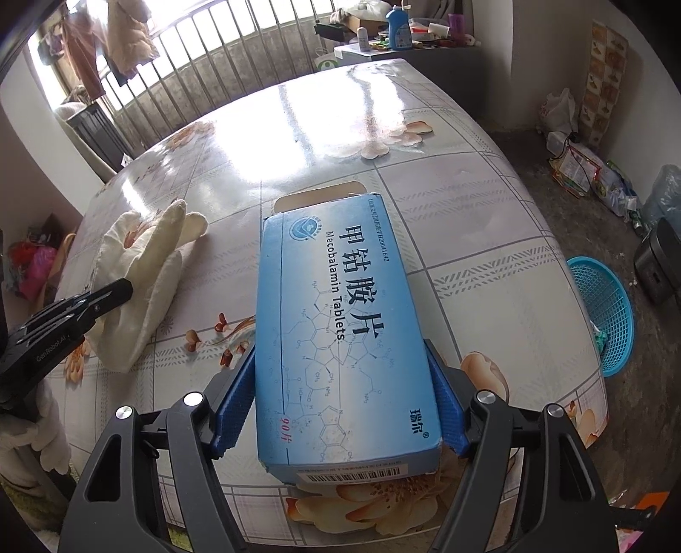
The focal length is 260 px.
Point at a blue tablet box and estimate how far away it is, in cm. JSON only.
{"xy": [346, 408], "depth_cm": 8.3}
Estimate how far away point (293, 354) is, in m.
0.096
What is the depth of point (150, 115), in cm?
151.1
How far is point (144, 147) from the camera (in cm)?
166.1
